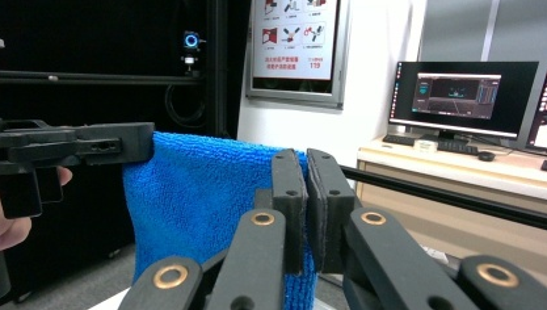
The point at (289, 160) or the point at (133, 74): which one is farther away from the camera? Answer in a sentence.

That's the point at (133, 74).

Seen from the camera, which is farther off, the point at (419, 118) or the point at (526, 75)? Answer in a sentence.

The point at (419, 118) is more distant.

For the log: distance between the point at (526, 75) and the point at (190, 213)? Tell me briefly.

1.67 meters

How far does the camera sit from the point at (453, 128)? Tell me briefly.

Approximately 1.49 meters.

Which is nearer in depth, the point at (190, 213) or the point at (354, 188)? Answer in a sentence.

The point at (190, 213) is closer to the camera.

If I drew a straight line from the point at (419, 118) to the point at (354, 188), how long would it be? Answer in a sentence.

They're about 0.56 meters apart.

